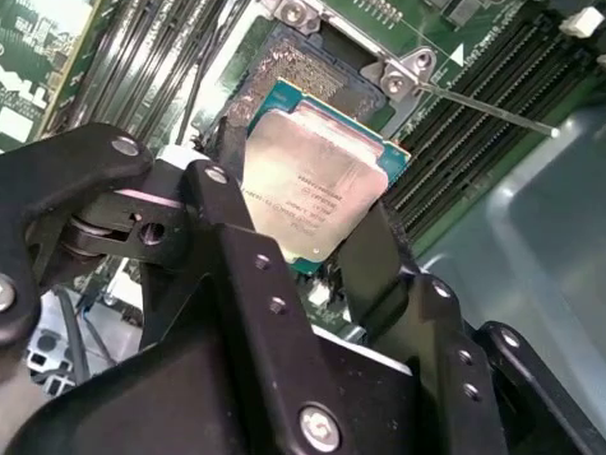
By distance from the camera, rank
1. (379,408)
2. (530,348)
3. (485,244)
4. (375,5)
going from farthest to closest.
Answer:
(485,244), (375,5), (530,348), (379,408)

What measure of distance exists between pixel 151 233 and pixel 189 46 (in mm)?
107

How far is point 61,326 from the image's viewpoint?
28.9cm

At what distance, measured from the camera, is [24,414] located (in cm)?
5.9

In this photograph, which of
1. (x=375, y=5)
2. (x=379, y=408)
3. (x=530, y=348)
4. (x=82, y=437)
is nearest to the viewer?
(x=82, y=437)

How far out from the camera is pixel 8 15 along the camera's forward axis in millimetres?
177

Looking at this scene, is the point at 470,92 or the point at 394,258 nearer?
the point at 394,258

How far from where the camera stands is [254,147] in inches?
5.48

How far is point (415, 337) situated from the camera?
0.349 ft

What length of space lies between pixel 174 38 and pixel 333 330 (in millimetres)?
168

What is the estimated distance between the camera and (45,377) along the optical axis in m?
0.275

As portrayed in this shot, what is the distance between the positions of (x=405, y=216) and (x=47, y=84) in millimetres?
160

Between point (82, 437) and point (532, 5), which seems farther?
point (532, 5)

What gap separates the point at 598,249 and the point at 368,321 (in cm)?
9.2

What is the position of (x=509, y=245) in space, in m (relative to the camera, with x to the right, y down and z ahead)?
(0.081, 0.007, 0.207)

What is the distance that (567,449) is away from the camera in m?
0.095

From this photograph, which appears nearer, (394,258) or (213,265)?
(213,265)

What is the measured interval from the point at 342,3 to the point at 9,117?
142 millimetres

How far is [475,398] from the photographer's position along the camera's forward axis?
88 millimetres

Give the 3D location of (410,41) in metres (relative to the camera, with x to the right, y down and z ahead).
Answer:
(0.039, -0.069, 0.189)

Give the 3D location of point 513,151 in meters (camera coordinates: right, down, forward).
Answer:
(0.087, -0.032, 0.215)

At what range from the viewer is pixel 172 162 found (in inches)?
4.56
